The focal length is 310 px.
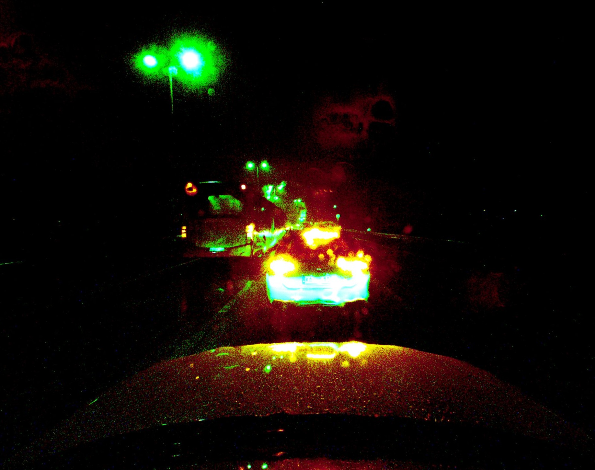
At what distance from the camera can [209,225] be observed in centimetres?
1100

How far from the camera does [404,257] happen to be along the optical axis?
13.9 m

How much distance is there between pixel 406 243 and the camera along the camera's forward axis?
20606 mm

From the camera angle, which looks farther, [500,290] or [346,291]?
[500,290]

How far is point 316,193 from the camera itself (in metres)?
4.86

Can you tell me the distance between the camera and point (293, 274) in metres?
4.88

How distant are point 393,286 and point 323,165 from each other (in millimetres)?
4109

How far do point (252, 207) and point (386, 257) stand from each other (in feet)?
21.5

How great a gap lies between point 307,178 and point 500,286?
559 cm

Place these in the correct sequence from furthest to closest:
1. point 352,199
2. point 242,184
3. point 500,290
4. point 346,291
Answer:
point 352,199
point 242,184
point 500,290
point 346,291

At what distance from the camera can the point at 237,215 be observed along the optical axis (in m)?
11.1

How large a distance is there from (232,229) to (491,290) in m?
7.87

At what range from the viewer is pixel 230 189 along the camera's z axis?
36.0 ft

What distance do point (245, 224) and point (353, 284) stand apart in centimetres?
685

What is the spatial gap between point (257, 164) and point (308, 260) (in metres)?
42.3

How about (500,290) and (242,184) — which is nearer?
(500,290)

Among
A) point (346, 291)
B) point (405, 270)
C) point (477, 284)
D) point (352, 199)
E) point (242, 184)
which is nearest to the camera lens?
point (346, 291)

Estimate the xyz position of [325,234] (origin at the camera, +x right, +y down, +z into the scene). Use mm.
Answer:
(465, -17, 5215)

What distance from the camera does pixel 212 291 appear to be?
433 inches

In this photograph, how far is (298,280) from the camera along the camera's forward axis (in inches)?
191

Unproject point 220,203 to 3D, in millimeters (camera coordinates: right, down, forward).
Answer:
(-2679, -1079, 10938)

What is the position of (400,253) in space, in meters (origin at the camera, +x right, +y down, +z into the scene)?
(5.14, 0.90, 15.62)
